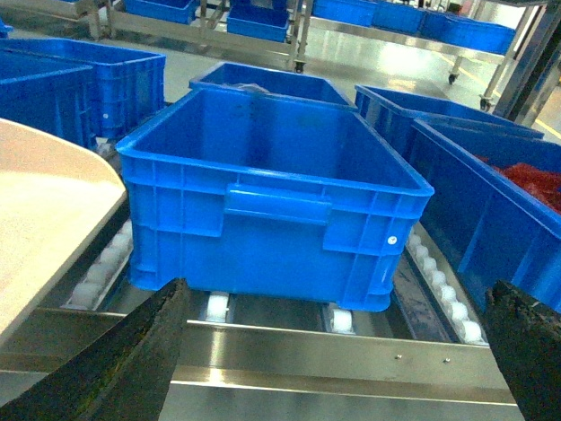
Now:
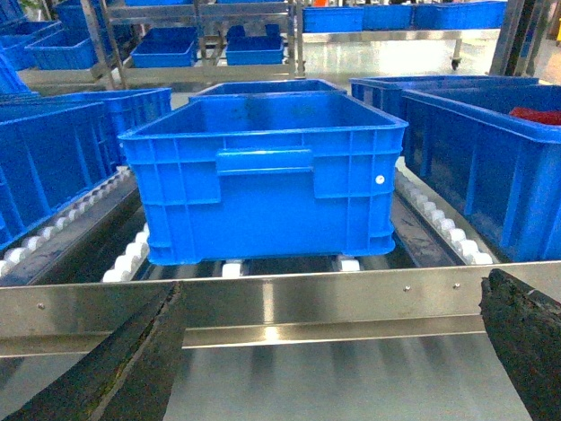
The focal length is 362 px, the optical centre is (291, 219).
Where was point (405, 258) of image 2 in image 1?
[397, 314]
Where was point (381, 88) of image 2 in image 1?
[390, 110]
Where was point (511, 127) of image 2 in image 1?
[530, 209]
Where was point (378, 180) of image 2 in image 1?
[390, 241]
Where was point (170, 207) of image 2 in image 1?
[162, 233]
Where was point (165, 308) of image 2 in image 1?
on the gripper
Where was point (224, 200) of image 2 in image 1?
[225, 235]
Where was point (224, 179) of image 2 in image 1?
[230, 215]
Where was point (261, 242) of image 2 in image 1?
[255, 281]
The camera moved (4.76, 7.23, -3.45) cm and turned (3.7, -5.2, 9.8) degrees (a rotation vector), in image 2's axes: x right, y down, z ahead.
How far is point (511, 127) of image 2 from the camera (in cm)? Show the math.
Match in image 1: (530, 209)
Lens distortion: small
Without the rotation = (530, 209) rotated by (-3.7, 5.2, -9.8) degrees = (576, 186)
Shift in x = 576 - 511 = 65 px
Pixels from centre = 576 - 291 = 285 px
Depth = (focal length · move right - pixels from centre · move ahead) / shift = (362 · 4.76 - 285 · (-3.45)) / 65 = (1723.12 - (-983.25)) / 65 = 2706.37 / 65 = 41.6 cm
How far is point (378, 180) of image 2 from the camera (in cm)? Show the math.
Match in image 1: (390, 241)
Lens distortion: small
Without the rotation = (390, 241) rotated by (-3.7, 5.2, -9.8) degrees = (431, 245)
Shift in y = 245 - 180 = 65 px
Pixels from centre = 245 - 219 = 26 px
Depth = (focal length · move down - pixels from centre · move ahead) / shift = (362 · 7.23 - 26 · (-3.45)) / 65 = (2617.26 - (-89.7)) / 65 = 2706.96 / 65 = 41.6 cm
